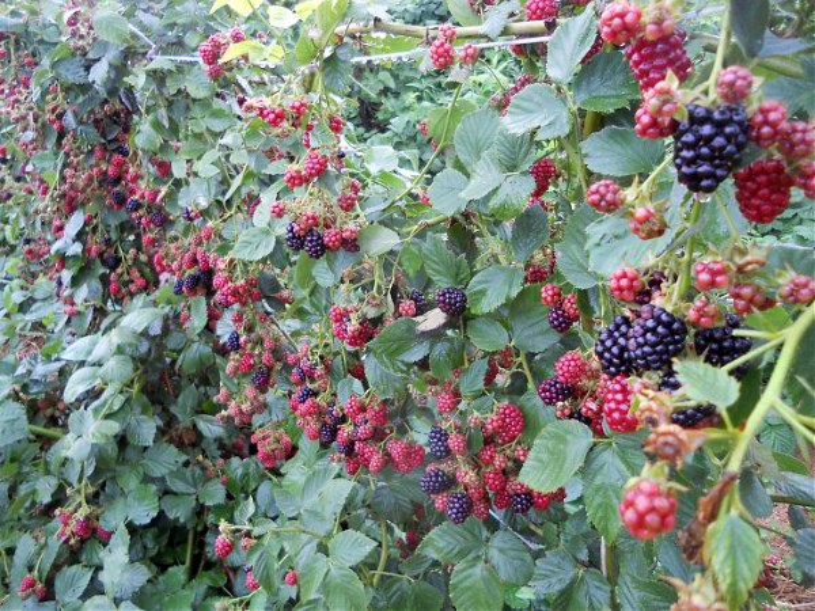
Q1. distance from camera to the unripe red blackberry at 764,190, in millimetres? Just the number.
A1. 339

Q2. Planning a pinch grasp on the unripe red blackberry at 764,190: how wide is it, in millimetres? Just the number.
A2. 18

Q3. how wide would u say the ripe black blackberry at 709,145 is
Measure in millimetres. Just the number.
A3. 21

